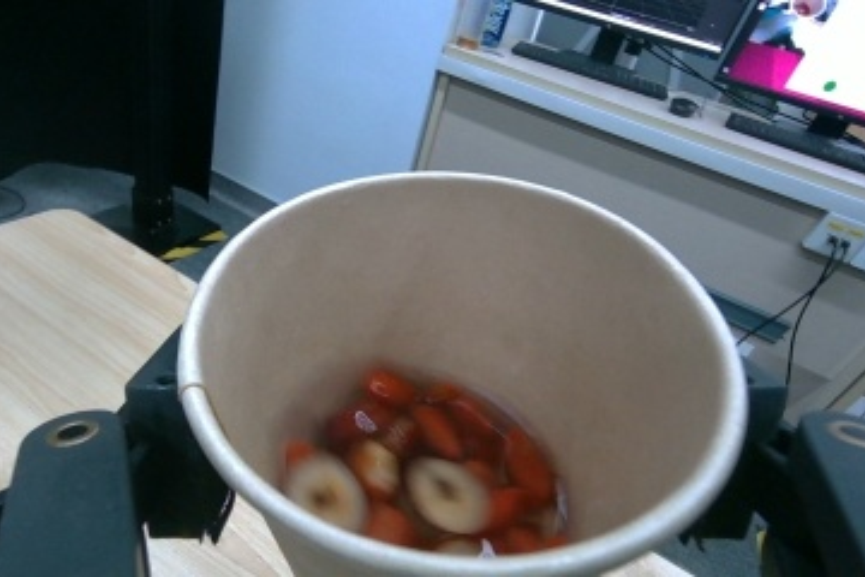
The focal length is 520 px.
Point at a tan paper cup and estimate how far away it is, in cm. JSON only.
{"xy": [464, 373], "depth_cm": 13.8}
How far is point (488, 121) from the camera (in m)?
1.36
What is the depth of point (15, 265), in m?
0.52
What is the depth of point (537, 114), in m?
1.28
